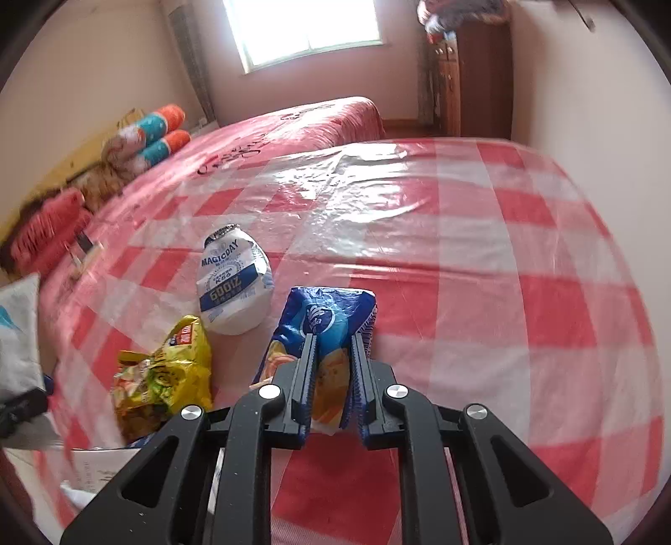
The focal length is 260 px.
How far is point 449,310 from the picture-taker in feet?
0.454

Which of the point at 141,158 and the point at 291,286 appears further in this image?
the point at 141,158

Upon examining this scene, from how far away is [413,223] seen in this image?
7.55 inches

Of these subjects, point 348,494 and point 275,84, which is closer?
point 348,494

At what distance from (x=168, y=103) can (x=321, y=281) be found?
10.084 ft

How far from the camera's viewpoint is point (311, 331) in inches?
4.93

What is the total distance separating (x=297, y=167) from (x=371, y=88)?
7.468 ft

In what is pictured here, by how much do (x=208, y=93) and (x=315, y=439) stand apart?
3.214m

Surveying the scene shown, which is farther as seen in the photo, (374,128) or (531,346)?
(374,128)

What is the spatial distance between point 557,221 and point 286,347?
0.238 m

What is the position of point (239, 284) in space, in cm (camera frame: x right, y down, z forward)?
(-6.2, 0.4, 15.5)

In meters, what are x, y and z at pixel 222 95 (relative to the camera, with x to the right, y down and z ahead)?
(-1.279, -2.002, 2.105)

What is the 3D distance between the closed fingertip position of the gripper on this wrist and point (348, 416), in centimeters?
3.6

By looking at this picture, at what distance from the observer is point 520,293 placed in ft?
0.436

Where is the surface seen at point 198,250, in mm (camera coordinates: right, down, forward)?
(-139, -28, 229)

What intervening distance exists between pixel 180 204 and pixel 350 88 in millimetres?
2326

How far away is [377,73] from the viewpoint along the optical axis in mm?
1766

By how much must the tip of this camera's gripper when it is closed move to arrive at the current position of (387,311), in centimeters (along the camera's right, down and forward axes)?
(2.7, -1.7, 1.8)

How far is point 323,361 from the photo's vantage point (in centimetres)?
11.6

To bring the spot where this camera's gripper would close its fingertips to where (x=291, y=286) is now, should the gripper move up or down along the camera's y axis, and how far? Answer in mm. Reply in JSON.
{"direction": "up", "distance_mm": 31}

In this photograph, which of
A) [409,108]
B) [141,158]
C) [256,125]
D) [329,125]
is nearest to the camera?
[329,125]

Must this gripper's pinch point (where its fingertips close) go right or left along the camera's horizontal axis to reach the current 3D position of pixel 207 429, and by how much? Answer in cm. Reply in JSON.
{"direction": "left", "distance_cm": 4.1}

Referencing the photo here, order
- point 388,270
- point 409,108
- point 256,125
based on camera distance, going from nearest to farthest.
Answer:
point 388,270
point 256,125
point 409,108

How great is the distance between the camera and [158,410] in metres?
0.102

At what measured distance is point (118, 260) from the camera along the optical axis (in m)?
0.267

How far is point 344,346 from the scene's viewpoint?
4.71 inches

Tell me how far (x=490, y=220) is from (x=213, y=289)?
0.698 ft
